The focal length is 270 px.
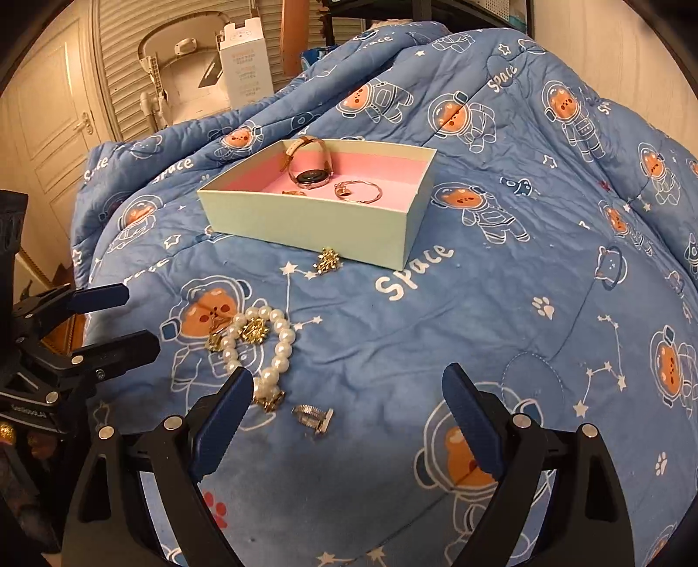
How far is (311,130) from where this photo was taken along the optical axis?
361 mm

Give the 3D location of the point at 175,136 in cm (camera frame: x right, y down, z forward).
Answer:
(-27.3, -24.8, 30.1)

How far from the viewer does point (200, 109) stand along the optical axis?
35.17 inches

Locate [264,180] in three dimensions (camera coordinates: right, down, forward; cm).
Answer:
(-10.4, -14.1, 29.9)

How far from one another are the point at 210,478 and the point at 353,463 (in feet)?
0.241

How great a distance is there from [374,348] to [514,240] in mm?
168

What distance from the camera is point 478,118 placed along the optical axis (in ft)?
0.947

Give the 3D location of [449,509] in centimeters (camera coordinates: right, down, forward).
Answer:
(4.8, 10.3, 9.1)

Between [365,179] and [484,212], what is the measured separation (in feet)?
0.465

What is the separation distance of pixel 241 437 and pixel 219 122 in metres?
0.447

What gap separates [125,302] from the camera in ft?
0.551

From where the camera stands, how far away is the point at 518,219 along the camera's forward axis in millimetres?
230

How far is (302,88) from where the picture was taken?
331 millimetres

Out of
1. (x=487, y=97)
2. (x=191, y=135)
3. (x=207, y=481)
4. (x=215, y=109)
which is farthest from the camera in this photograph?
(x=215, y=109)

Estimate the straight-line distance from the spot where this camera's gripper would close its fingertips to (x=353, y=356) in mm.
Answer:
21

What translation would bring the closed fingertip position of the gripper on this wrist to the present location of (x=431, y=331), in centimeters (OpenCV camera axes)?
(4.9, -1.4, 2.8)

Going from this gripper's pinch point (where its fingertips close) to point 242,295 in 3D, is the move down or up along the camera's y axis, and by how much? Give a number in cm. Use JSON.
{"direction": "up", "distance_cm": 3.6}

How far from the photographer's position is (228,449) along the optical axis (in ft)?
0.364

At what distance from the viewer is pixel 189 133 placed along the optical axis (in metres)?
0.312

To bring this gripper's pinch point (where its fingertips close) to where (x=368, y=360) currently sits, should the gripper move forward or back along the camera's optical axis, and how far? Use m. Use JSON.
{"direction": "forward", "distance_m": 0.019}

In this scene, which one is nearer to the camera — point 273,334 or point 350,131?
point 273,334

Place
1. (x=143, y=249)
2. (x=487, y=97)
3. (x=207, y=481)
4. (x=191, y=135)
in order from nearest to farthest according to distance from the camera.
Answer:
1. (x=207, y=481)
2. (x=143, y=249)
3. (x=487, y=97)
4. (x=191, y=135)

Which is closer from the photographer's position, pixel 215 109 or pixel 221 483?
pixel 221 483

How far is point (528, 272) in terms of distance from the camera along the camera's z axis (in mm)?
182

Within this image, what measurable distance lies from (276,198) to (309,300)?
8.0cm

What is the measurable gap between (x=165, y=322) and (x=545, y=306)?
0.940 ft

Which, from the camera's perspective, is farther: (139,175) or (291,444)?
(139,175)
